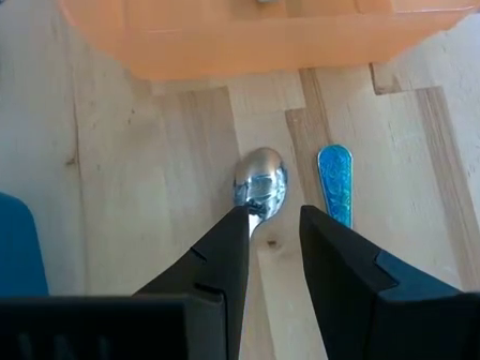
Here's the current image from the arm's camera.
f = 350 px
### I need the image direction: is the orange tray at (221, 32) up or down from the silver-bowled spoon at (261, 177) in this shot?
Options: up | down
up

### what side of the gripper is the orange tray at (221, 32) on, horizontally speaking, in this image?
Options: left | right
left

